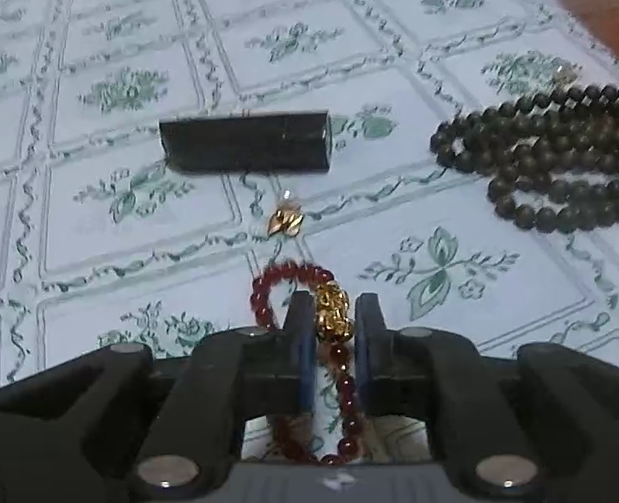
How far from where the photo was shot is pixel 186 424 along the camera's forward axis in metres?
0.074

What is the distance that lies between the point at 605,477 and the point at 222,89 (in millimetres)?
266

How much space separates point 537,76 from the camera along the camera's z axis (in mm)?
263

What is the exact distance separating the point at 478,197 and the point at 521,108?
5.5 cm

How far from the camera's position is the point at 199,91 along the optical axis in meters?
0.287

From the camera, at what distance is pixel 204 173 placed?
0.244m

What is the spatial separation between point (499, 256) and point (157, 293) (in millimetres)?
122

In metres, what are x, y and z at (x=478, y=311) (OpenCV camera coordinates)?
(0.055, 0.021, 0.183)

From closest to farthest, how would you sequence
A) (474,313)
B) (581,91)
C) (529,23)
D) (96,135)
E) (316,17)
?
(474,313), (581,91), (96,135), (529,23), (316,17)

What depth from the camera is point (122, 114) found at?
28.1cm

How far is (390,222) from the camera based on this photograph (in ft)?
0.700

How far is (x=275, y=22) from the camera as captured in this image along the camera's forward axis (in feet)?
1.073

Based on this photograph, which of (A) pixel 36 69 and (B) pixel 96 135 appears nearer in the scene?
(B) pixel 96 135

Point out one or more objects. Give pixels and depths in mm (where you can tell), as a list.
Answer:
- red bead bracelet (333,311)
- small gold pendant (285,217): 220 mm
- black bead necklace (579,159)
- black bar (245,143): 235 mm

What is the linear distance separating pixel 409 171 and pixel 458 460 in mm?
177

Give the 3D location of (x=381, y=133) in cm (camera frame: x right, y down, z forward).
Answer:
(3.1, -5.1, 24.7)

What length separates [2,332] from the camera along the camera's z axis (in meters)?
0.197

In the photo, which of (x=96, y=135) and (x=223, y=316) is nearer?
(x=223, y=316)
